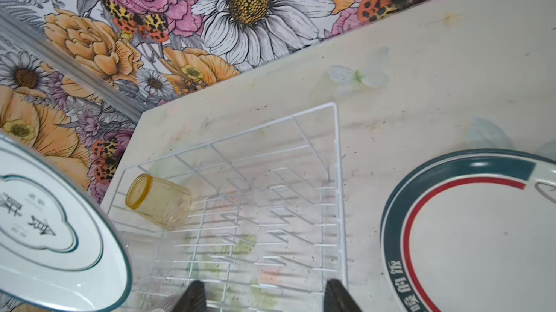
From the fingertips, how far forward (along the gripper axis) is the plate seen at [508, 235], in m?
Approximately 0.104m.

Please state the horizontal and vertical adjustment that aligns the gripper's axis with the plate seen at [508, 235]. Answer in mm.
You'd move 220mm right and 77mm down.

